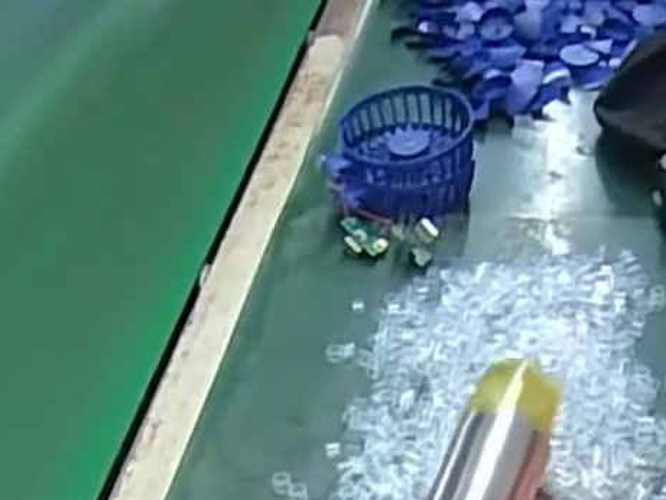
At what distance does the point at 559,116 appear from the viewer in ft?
2.565

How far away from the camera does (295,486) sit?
0.500 m

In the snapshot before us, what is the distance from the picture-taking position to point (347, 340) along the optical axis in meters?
0.582

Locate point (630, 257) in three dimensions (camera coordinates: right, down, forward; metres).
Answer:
(0.180, 0.005, 0.613)

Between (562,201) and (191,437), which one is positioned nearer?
(191,437)

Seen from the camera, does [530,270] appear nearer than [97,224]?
Yes

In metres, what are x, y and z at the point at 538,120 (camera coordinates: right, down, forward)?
(0.155, -0.098, 0.777)

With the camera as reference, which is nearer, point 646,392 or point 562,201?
point 646,392

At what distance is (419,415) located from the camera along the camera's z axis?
0.523 metres

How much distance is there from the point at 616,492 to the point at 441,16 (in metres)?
0.529

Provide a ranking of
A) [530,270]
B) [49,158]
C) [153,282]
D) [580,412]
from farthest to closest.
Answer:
1. [153,282]
2. [49,158]
3. [530,270]
4. [580,412]

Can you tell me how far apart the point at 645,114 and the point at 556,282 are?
211 millimetres

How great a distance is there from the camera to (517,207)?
67.4cm

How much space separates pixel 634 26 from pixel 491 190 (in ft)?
0.776

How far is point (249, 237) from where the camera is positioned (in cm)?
67.8

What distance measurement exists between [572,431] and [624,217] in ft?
0.679

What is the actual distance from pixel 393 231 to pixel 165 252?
47.80 inches

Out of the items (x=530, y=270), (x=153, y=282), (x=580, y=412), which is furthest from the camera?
(x=153, y=282)

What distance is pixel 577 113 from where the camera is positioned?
77.3cm

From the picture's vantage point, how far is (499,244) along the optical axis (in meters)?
0.638

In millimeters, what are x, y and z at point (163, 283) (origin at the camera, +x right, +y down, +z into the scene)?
(-296, 60, 1861)

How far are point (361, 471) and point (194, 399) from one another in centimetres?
11.4

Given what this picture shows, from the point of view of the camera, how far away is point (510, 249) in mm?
631
